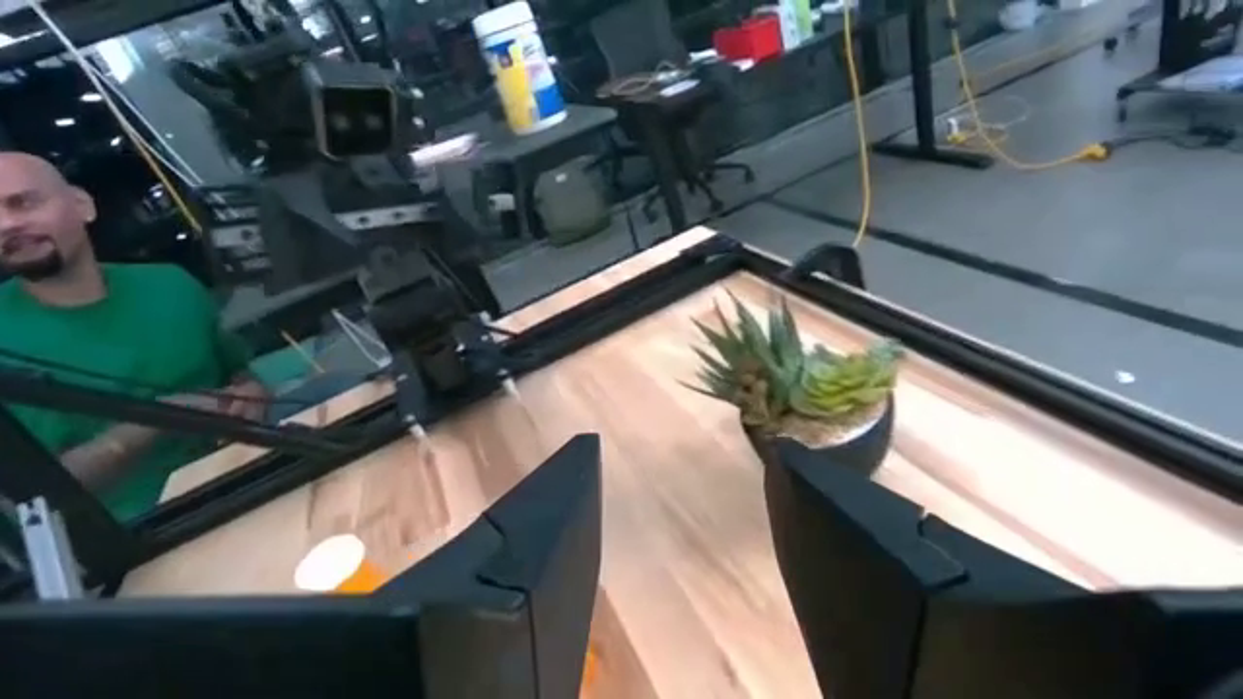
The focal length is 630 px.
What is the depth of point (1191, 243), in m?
1.959
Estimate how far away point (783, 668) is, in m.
0.339
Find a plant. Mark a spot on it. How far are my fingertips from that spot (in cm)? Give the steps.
Where the fingertips would meet: at (694, 456), depth ≈ 10.9 cm
Plant: at (791, 387), depth ≈ 41.6 cm
Forward = object depth − fingertip depth = 41.6 − 10.9 = 30.7 cm
Right of the fingertips ≈ 9.4 cm
Down from the fingertips ≈ 0.7 cm
Total distance = √(forward² + right² + down²) = √(30.7² + 9.4² + 0.7²) = 32.1 cm
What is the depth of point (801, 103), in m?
3.724
